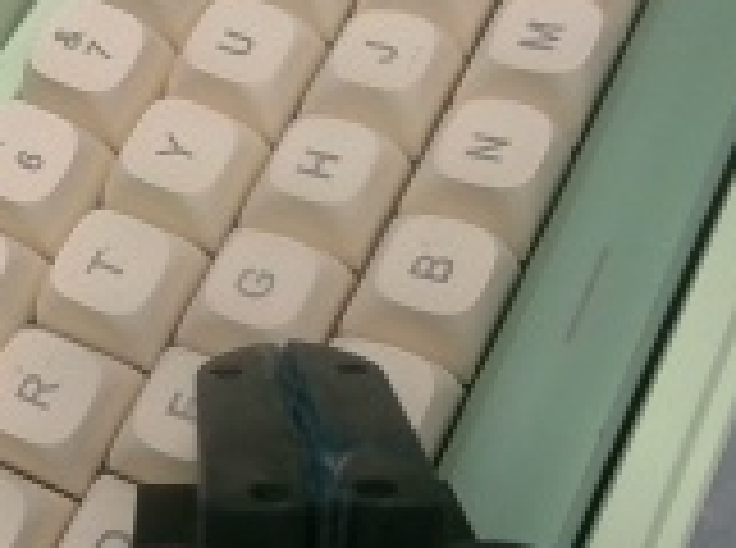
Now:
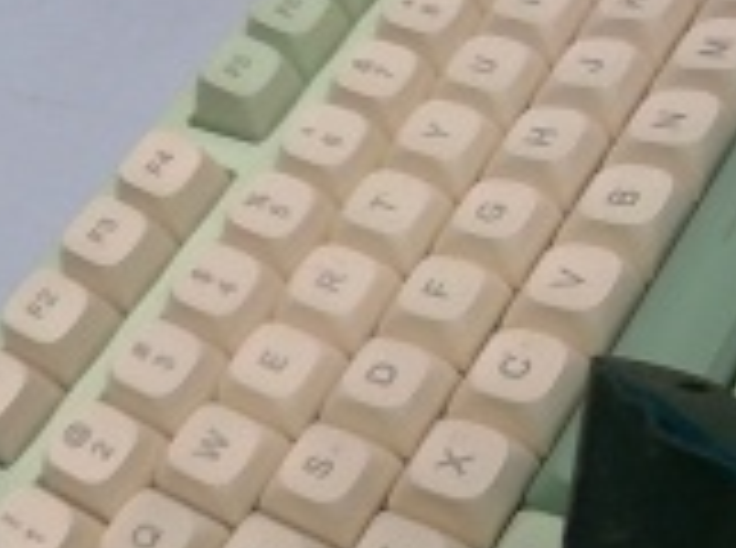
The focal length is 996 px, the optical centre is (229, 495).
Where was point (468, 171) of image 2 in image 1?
[222, 213]
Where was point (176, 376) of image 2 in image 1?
out of view
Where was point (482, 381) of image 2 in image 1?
out of view
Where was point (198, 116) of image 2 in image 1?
out of view
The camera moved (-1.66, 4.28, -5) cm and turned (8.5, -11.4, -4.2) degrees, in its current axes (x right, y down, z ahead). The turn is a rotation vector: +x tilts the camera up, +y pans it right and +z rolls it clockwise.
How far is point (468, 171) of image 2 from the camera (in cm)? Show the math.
Same point in image 1: (222, 213)
Lens distortion: small
Without the rotation = (222, 213) rotated by (-8.5, 11.4, 4.2) degrees = (435, 371)
Parallax in y = 371 − 171 = 200 px
Pixels from centre = 371 − 495 = -124 px
Depth = (focal length × move down − pixels from centre × move ahead) / parallax = (996 × 4.28 − (-124) × (-5)) / 200 = (4262.88 − 620) / 200 = 3642.88 / 200 = 18.2 cm
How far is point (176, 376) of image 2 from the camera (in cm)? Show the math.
Same point in image 1: out of view, so can't triangulate
Estimated depth ≈ 17.2 cm
